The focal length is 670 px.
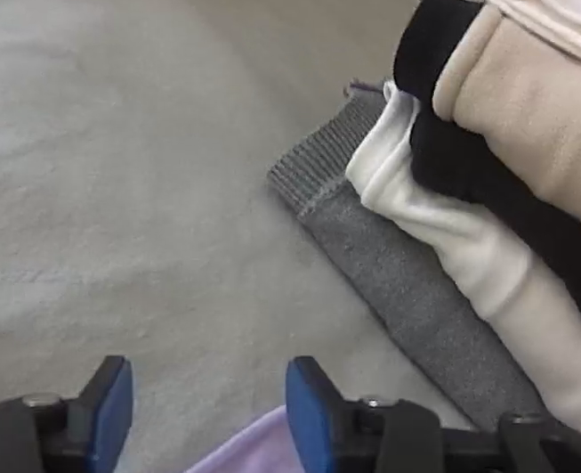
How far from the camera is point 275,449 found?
7.87 inches

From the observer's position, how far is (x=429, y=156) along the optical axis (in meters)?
0.23

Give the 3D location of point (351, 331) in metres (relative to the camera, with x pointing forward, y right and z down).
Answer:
(0.258, 0.024, 0.037)

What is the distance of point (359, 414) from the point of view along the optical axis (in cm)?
10.6

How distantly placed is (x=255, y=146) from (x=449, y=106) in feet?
0.35

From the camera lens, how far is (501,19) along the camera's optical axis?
8.39 inches

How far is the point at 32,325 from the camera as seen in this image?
0.581ft

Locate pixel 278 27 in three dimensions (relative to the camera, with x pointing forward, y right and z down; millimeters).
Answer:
(394, -6, -128)

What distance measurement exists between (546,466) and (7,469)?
2.69 inches

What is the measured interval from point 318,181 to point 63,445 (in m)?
0.19

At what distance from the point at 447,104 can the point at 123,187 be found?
11.7cm

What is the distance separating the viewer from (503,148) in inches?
8.28

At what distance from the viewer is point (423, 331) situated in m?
0.26

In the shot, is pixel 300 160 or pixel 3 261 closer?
pixel 3 261

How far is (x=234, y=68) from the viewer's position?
0.33 m

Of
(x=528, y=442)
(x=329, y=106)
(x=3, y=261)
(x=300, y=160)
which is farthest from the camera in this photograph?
(x=329, y=106)

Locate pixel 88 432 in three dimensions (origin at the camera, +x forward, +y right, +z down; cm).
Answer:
(9.5, -3.0, 3.0)

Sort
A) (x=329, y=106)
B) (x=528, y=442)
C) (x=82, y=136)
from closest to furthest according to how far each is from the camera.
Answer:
(x=528, y=442) < (x=82, y=136) < (x=329, y=106)

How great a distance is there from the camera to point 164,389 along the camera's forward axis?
19.1 centimetres

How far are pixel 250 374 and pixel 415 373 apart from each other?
0.270 feet

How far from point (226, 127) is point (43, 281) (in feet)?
0.43

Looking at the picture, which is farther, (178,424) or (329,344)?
(329,344)

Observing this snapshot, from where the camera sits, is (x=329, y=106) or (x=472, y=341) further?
(x=329, y=106)
